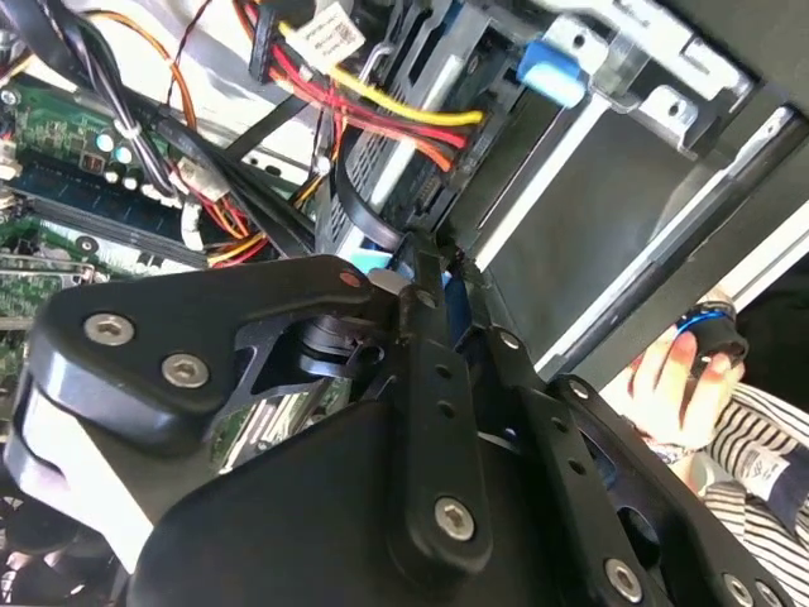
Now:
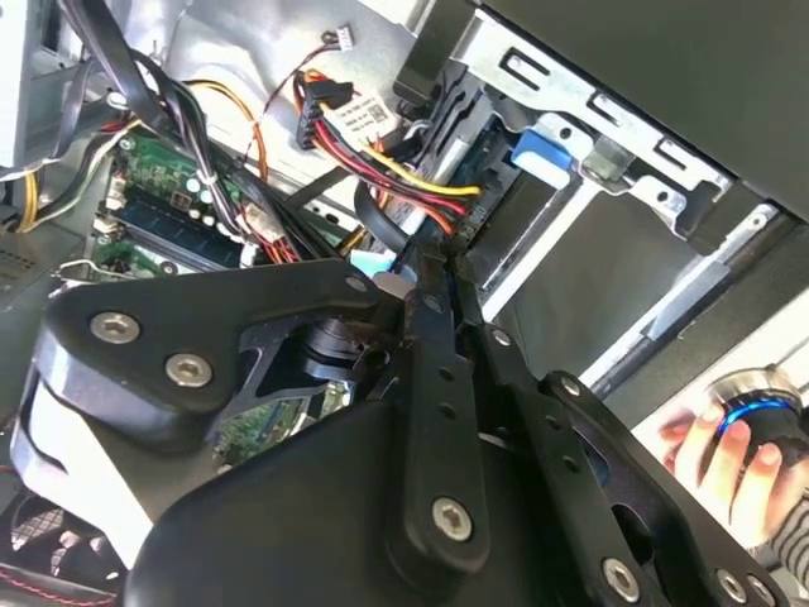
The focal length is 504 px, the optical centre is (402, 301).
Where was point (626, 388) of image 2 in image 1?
[634, 317]
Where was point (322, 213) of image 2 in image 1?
[261, 165]
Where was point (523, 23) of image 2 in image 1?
out of view
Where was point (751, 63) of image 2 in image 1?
out of view
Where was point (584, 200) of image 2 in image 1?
[591, 119]
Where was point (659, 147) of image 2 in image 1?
[685, 50]
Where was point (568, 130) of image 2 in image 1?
[581, 39]
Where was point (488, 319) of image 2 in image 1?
[487, 261]
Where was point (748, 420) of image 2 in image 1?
[695, 332]
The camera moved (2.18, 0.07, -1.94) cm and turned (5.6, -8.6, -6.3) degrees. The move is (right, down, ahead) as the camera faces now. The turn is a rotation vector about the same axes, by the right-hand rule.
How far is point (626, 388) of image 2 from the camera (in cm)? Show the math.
Same point in image 1: (634, 317)
Lens distortion: small
Without the rotation = (634, 317) rotated by (-5.6, 8.6, 6.3) degrees = (730, 403)
Parallax in x = 730 - 626 = 104 px
Pixels from centre = 730 - 402 = 328 px
Depth = (focal length * move right - pixels from centre * move ahead) / parallax = (504 * 2.18 - 328 * (-1.94)) / 104 = (1098.72 - (-636.32)) / 104 = 1735.04 / 104 = 16.7 cm
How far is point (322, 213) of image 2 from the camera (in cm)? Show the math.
Same point in image 1: (261, 165)
Lens distortion: small
Without the rotation = (261, 165) rotated by (-5.6, 8.6, 6.3) degrees = (354, 210)
Parallax in x = 354 - 322 = 32 px
Pixels from centre = 354 - 402 = -48 px
Depth = (focal length * move right - pixels from centre * move ahead) / parallax = (504 * 2.18 - (-48) * (-1.94)) / 32 = (1098.72 - 93.12) / 32 = 1005.6 / 32 = 31.4 cm
